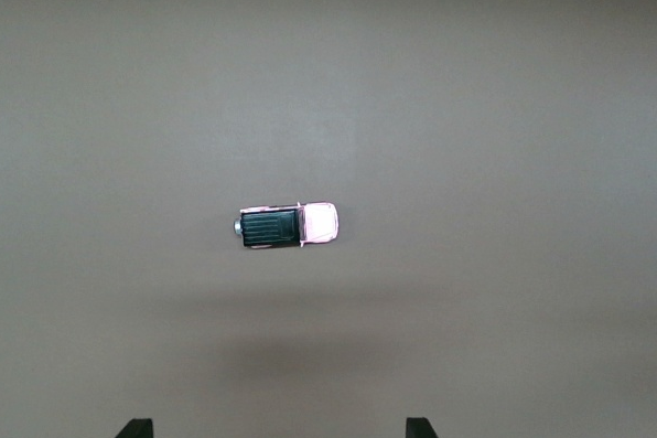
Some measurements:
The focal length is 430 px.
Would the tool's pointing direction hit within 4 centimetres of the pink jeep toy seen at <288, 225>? No
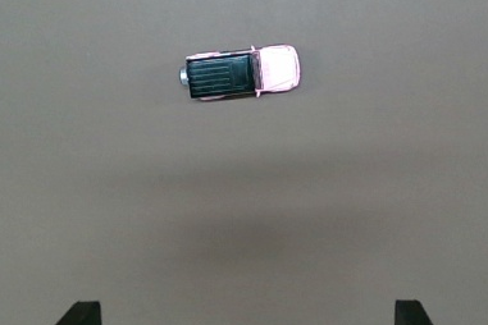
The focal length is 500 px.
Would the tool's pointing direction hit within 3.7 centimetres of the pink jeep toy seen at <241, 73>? No
